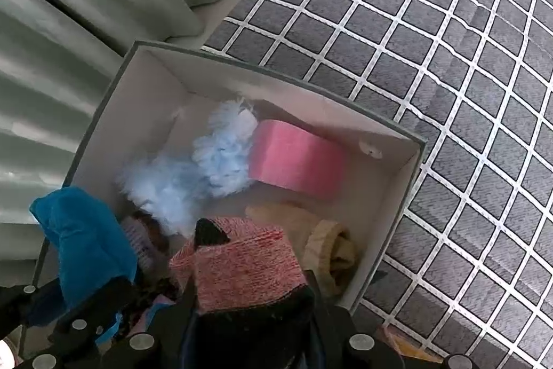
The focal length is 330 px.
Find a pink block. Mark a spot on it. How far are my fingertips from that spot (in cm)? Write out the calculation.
Where the fingertips would meet: pixel (255, 284), depth ≈ 12.9 cm
Pink block: pixel (291, 158), depth ≈ 22.0 cm
Ahead = object depth - fingertip depth = 22.0 - 12.9 = 9.1 cm
Right of the fingertips ≈ 2.5 cm
Down from the fingertips ≈ -6.0 cm
Total distance = √(ahead² + right² + down²) = √(9.1² + 2.5² + (-6.0)²) = 11.2 cm
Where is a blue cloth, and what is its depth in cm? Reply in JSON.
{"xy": [93, 248], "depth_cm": 15.2}
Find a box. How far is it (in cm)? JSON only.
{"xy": [158, 103], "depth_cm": 26.4}
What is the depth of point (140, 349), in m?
0.073
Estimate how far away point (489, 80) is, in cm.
23.1
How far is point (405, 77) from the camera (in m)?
0.251
